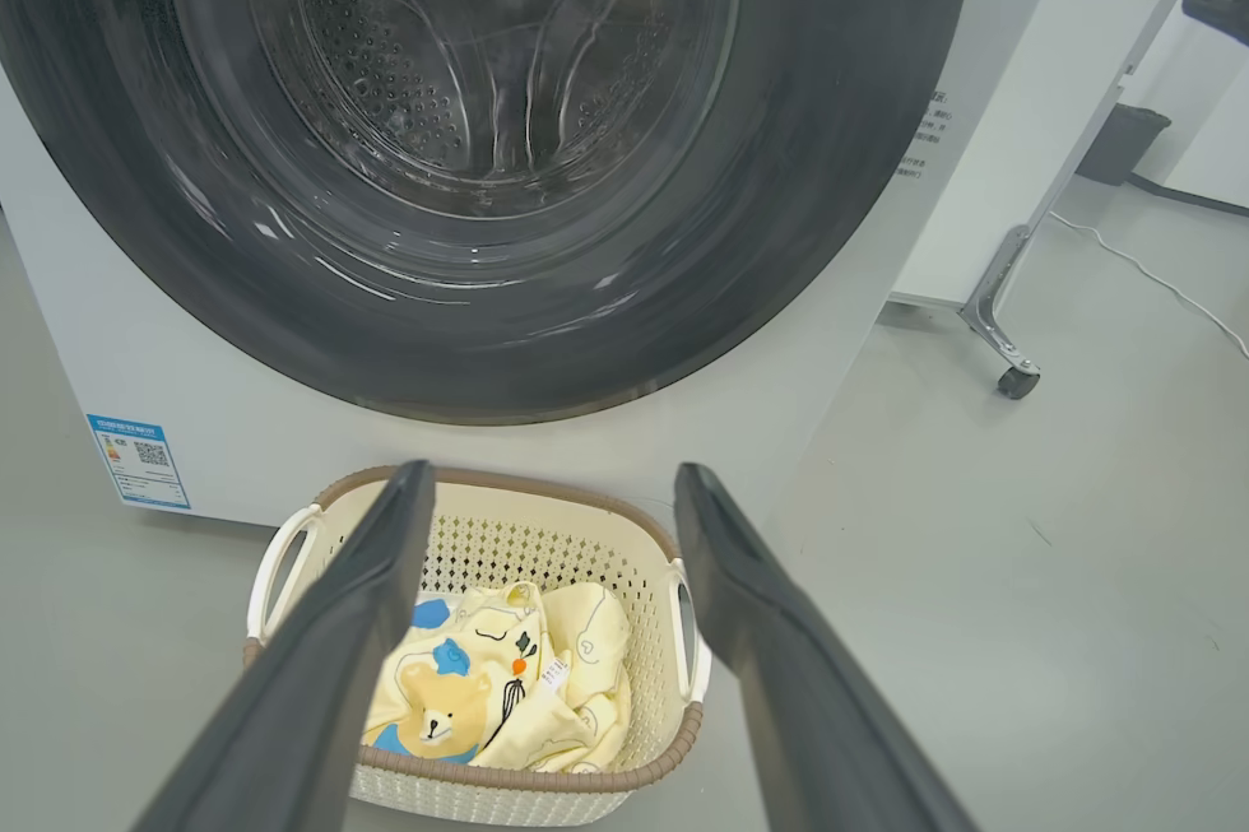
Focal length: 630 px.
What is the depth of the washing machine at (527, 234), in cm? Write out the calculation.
Physical span ≈ 58.4 cm
Edges: (13, 234), (918, 234)
Span in the image = 918 − 13 = 905 px
Distance = focal length × physical span / span in the image = 630 × 58.4 / 905 = 40.7 cm
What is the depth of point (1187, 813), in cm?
51.4
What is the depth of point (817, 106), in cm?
30.5
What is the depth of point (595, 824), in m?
0.457
